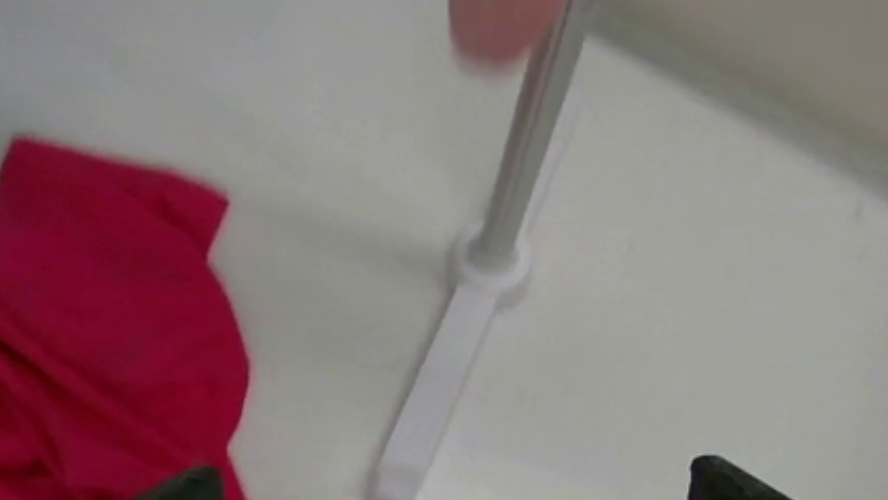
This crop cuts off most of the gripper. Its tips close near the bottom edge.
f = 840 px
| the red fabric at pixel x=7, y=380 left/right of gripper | left |
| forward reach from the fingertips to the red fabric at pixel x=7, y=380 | 226 mm |
